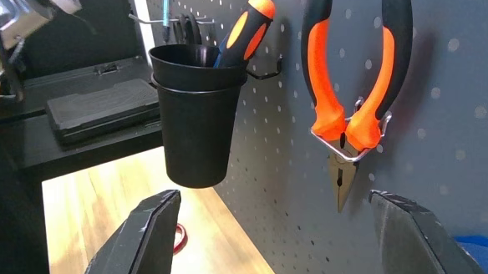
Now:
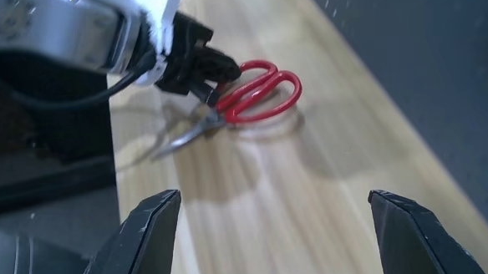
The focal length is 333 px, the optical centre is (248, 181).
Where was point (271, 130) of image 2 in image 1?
hidden
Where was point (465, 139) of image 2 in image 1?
[272, 255]
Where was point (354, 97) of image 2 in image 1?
[219, 232]
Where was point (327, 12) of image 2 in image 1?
hidden
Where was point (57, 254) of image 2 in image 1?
out of view
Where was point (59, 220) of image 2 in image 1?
out of view
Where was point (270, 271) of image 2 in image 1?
out of view
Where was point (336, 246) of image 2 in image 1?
out of view
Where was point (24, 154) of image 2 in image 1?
out of view
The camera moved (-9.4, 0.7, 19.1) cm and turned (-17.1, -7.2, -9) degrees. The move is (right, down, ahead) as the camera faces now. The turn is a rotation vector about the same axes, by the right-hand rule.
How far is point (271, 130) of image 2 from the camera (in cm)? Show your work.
In image 1: hidden, so can't triangulate
Depth ≈ 33.3 cm
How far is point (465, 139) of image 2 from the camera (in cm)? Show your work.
In image 1: (272, 255)
Lens distortion: small
With the camera's turn undone = (272, 255) rotated by (17.1, 7.2, 9) degrees = (310, 161)
Parallax in x = 310 - 465 = -155 px
Pixels from centre = 310 - 248 = 62 px
Depth = (focal length · move right - pixels from centre · move ahead) / parallax = (333 · (-9.4) - 62 · 19.1) / (-155) = (-3130.2 - 1184.2) / (-155) = -4314.4 / (-155) = 27.8 cm
